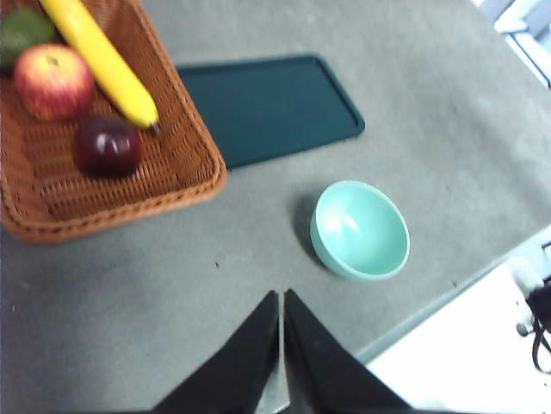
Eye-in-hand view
For a grab at the centre of this view, which way should the robot correct to get the yellow banana, left or right?
Answer: Left
If the gripper needs to reach the plum, does it go right or left from the camera's viewpoint?
Answer: Left
